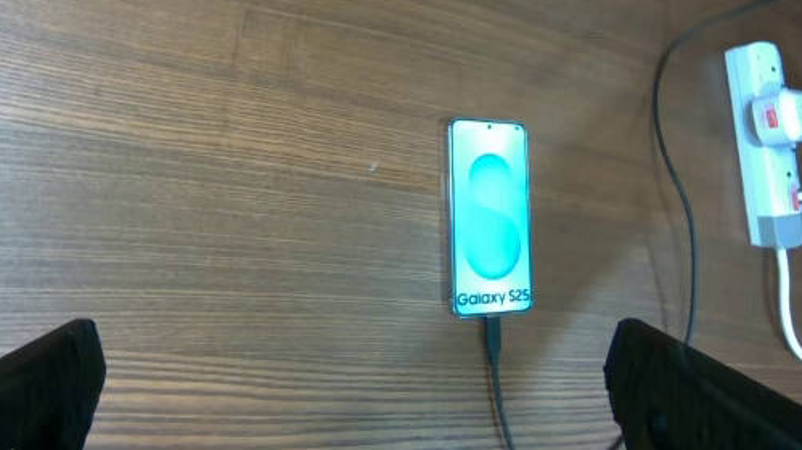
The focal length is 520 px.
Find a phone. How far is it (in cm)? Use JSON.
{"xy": [489, 143], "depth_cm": 39.8}
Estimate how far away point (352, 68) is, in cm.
37.3
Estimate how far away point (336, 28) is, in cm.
37.1
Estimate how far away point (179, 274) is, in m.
0.312
